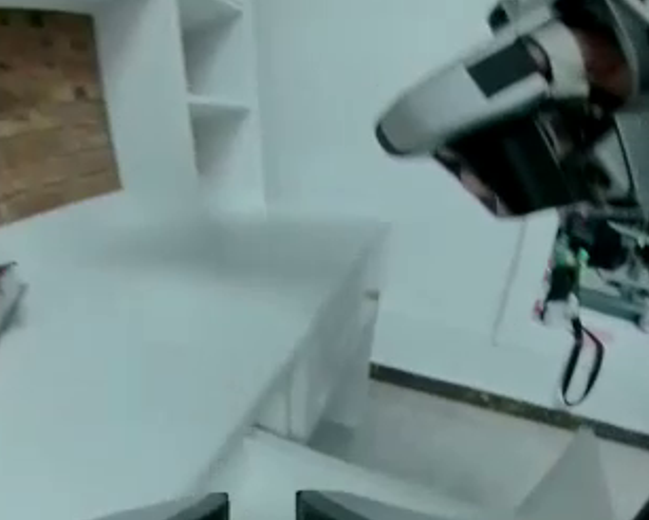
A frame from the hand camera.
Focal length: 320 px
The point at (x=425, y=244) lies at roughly 107.4 cm from the camera.
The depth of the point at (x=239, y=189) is 87.1 cm.
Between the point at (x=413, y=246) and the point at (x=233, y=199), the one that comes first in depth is the point at (x=233, y=199).
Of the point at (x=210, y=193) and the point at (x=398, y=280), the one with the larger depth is the point at (x=398, y=280).
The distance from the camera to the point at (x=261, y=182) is 85.9 cm.
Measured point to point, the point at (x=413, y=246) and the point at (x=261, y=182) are 53.7 cm apart.
